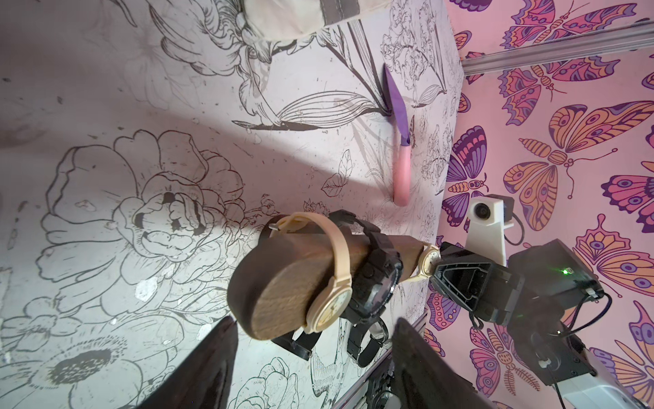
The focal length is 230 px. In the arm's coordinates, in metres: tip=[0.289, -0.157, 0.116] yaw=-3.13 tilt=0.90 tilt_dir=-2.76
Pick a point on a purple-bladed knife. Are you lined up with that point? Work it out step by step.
Purple-bladed knife: at (403, 164)
Spot straight below the gripper: (281, 308)
Gap right in the image: about 0.312 m
Gap up in the image: about 0.054 m
Image right, in the arm's axes = (cos(yaw), sin(yaw)) = (cos(-3.13), sin(-3.13)) = (-1.000, -0.012)
Image up, in the arm's axes = (-sin(yaw), cos(yaw)) = (0.012, -1.000)
Move = gap right * image right + gap up * image up = 0.312 * (-1.000, -0.012) + 0.054 * (0.012, -1.000) = (-0.311, -0.058) m
New position = tip + move = (0.289, -0.157) + (-0.311, -0.058) = (-0.022, -0.215) m
Length of the move = sqrt((-0.311)^2 + (-0.058)^2) = 0.316 m
Lined up (within 0.02 m)? 0.316 >= 0.02, so no
